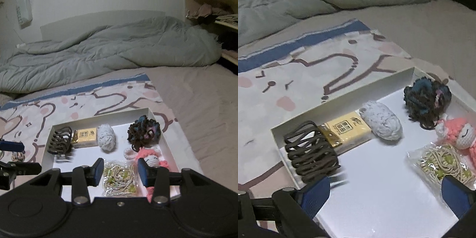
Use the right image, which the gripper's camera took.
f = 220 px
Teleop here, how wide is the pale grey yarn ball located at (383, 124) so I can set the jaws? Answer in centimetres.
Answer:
4.6 cm
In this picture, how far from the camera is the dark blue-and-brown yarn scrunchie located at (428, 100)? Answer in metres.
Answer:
0.388 m
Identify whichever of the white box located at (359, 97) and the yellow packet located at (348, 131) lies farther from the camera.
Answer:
the white box
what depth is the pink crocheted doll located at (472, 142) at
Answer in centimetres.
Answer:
35.6 cm
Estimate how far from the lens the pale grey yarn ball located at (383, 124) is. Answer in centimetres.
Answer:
35.1 cm
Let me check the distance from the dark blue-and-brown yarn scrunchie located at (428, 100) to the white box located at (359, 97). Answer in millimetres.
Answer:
124 mm
